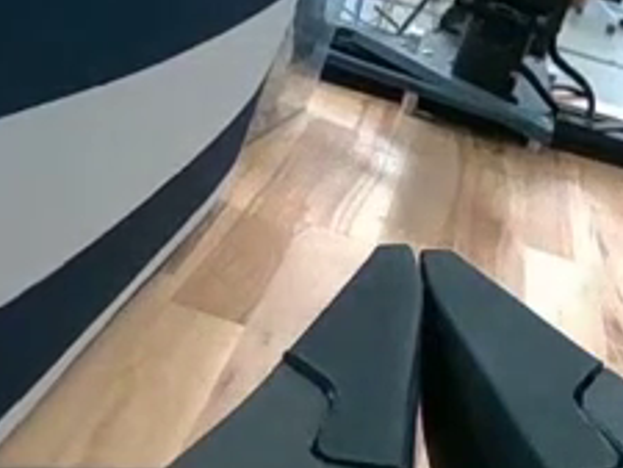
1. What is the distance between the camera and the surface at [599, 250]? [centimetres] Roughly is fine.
61
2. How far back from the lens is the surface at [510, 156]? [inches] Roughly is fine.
29
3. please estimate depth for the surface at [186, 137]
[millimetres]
350
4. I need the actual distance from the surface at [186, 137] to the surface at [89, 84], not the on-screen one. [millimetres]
104
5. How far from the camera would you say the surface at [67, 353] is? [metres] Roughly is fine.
0.35
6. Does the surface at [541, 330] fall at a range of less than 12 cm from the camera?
Yes
